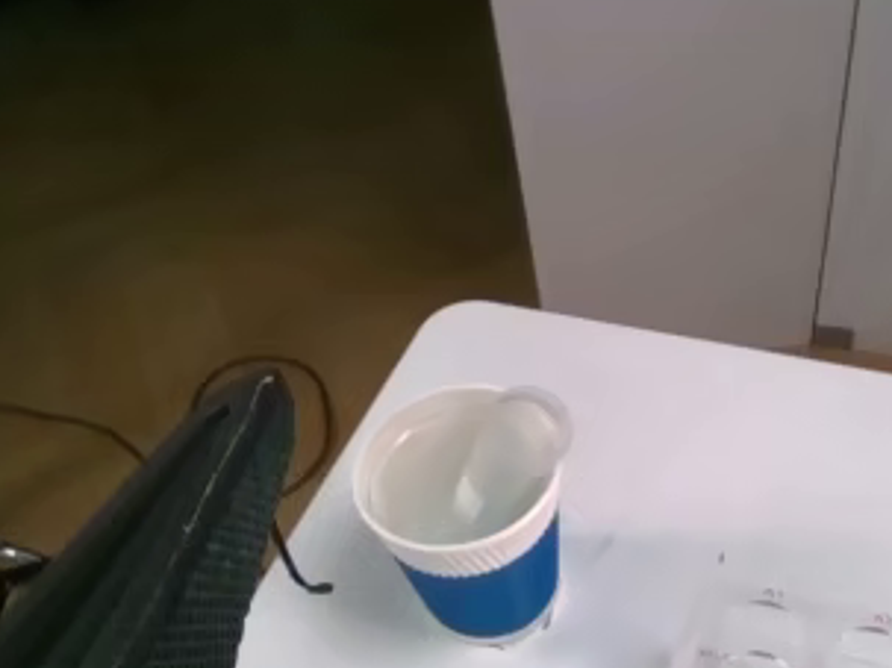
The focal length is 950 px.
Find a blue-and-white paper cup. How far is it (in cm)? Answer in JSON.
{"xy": [481, 578], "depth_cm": 34.6}
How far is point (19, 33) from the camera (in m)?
2.529
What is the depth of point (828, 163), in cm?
116.6
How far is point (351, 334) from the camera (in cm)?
167.9
